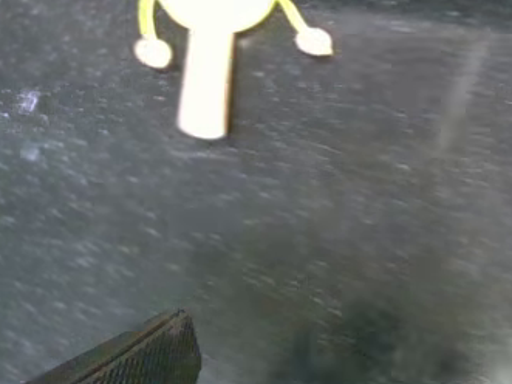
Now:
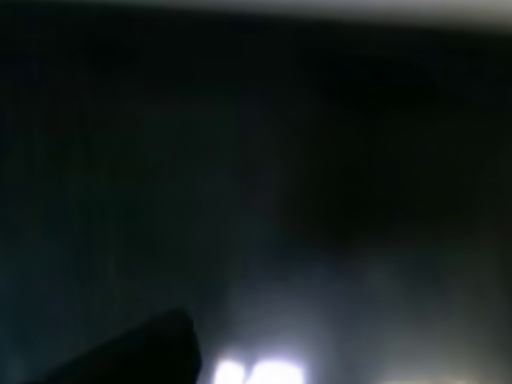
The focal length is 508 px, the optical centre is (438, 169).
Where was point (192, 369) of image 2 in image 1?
on the gripper
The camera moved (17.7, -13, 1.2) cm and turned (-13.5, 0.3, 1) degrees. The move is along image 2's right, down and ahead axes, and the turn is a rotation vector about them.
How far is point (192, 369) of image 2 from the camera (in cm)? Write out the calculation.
In image 1: it moves with the camera, so can't triangulate
Depth by eye ≈ 9.5 cm
